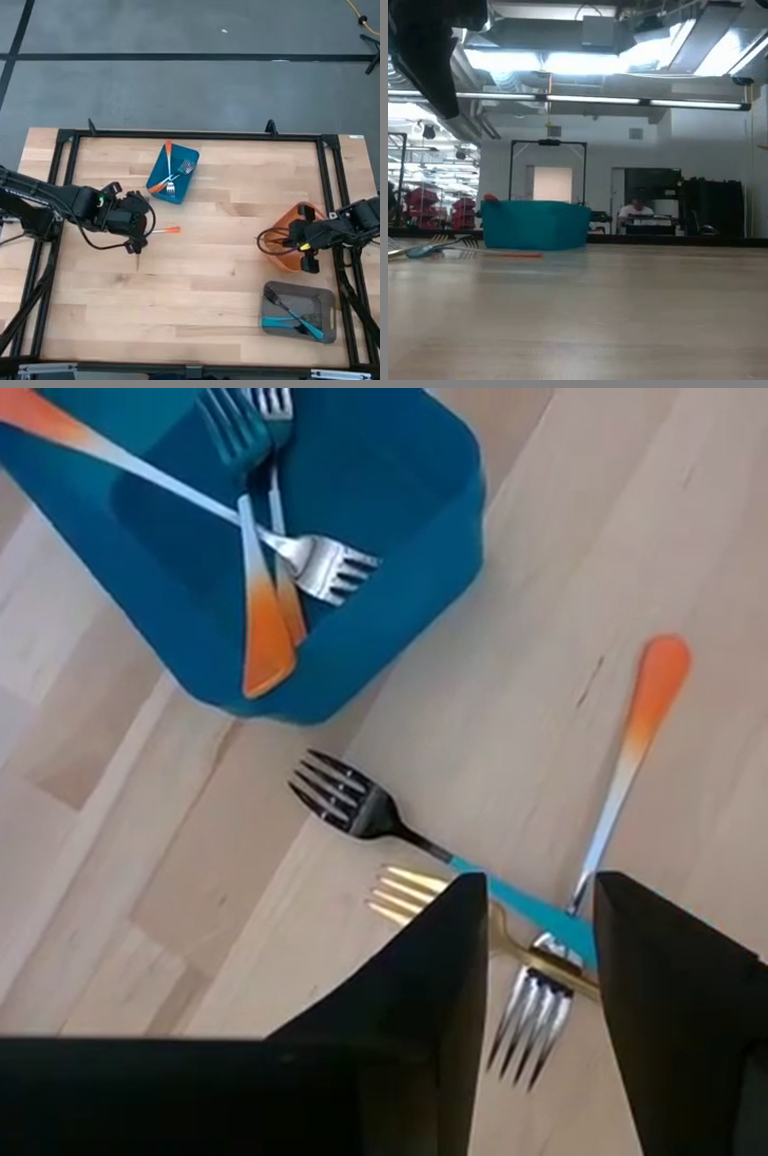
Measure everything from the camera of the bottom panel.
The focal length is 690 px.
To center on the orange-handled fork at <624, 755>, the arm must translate right.
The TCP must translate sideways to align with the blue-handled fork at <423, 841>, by 3.0 centimetres to the left.
